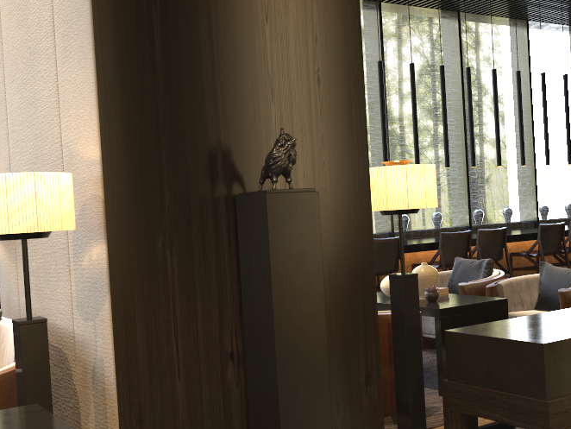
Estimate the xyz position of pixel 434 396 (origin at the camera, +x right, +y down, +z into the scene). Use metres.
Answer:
(0.87, 1.07, 4.47)

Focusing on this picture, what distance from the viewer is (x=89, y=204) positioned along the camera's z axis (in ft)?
9.98

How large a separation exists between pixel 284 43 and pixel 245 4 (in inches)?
9.2

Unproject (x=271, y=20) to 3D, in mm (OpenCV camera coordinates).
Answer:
(-61, -818, 3238)

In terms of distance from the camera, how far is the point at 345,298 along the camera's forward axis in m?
3.40

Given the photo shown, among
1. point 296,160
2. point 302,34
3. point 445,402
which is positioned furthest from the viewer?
point 445,402

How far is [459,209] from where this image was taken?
11.5 meters

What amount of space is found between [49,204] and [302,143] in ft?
3.73

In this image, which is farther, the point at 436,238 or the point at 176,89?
the point at 436,238

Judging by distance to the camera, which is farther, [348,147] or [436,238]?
[436,238]

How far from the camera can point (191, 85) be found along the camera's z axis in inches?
119

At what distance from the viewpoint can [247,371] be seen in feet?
10.0

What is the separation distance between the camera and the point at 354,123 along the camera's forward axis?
346 centimetres

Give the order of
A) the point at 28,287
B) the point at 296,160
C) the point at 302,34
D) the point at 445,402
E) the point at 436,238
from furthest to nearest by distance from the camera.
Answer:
the point at 436,238 > the point at 445,402 > the point at 302,34 > the point at 296,160 > the point at 28,287

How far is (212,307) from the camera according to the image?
3043mm

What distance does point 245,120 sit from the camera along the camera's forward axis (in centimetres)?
315

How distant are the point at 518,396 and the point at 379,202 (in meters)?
1.06

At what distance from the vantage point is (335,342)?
3362 mm

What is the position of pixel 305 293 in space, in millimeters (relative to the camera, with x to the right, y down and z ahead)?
(78, 303, 2936)

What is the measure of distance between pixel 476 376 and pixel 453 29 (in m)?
8.77

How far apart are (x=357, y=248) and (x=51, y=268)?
1427mm

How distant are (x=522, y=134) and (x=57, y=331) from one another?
26.5 ft

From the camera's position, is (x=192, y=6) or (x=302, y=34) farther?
(x=302, y=34)
